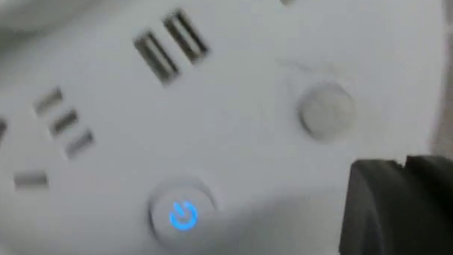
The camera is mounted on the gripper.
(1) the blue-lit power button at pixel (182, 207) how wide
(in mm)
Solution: 15 millimetres
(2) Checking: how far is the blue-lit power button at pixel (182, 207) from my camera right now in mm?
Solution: 155 millimetres
